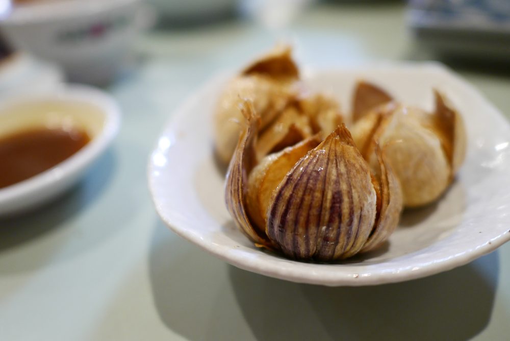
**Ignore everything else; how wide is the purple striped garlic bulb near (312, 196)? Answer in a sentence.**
The purple striped garlic bulb near (312, 196) is approximately 4.8 cm in width.

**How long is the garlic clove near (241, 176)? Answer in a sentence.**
The actual length of the garlic clove near (241, 176) is close to 3.8 cm.

